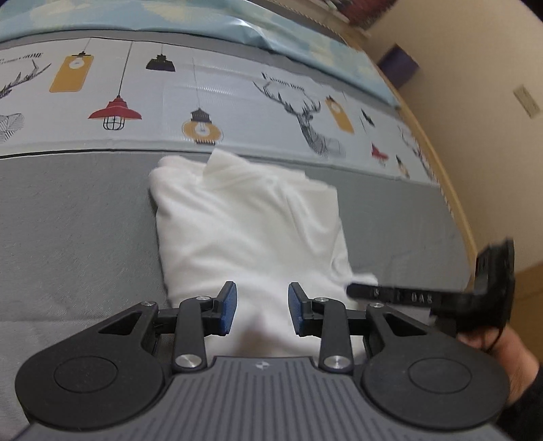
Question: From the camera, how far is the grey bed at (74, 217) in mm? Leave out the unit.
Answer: 220

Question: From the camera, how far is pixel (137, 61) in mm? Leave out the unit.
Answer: 355

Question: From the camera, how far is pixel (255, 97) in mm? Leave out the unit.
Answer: 461

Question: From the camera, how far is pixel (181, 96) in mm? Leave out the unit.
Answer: 369

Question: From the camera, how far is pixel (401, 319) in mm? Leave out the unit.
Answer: 84

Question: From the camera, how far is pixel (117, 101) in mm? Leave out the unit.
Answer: 304

